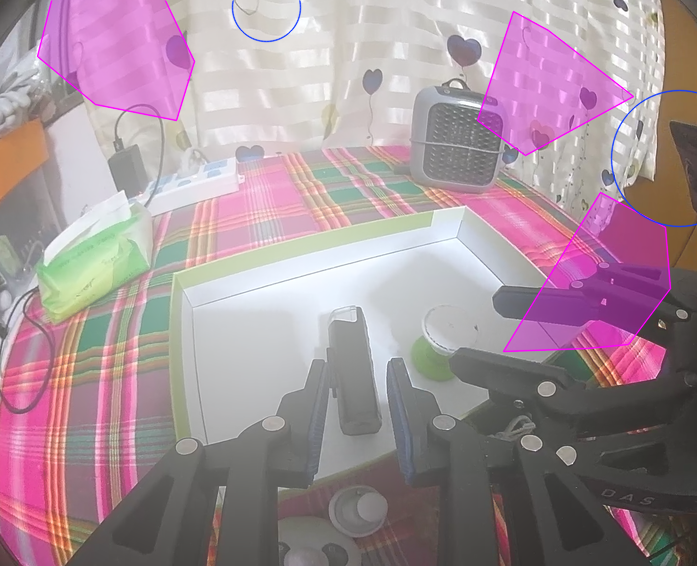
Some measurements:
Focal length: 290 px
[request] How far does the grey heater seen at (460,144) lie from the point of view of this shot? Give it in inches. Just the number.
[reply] 11.7
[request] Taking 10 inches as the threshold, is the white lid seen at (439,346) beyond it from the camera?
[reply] no
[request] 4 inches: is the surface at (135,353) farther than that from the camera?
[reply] yes
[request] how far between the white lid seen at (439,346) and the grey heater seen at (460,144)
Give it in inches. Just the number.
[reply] 10.6
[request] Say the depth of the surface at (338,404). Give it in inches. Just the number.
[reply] 5.3
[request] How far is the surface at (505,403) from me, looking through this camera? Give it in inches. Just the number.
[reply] 3.8
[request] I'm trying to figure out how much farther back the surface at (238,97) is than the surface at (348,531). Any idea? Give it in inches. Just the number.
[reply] 9.4
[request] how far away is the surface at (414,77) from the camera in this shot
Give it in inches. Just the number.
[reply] 15.2
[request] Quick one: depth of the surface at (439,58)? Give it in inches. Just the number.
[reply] 14.7
